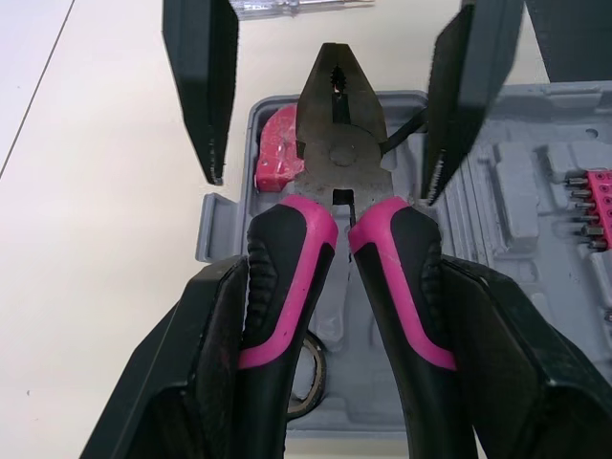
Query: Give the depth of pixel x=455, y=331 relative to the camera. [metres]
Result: 0.077 metres
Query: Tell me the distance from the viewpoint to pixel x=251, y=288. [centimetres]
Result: 8.6 centimetres
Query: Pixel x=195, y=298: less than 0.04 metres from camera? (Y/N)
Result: N
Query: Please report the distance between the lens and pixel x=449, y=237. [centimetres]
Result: 20.4 centimetres
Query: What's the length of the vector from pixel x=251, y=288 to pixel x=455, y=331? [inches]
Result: 1.8 inches
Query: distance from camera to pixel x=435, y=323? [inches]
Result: 3.1 inches
